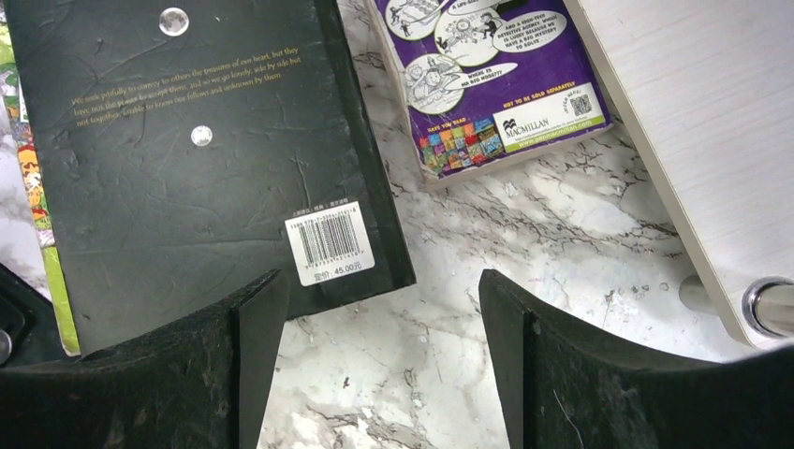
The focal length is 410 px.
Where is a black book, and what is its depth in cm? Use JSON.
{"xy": [213, 175], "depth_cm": 18.6}
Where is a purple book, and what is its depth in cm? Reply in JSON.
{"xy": [492, 74], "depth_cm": 27.1}
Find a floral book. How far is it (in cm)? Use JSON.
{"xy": [56, 298], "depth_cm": 18.7}
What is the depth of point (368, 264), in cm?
18.8
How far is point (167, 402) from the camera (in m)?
0.070
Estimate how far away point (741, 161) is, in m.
0.210
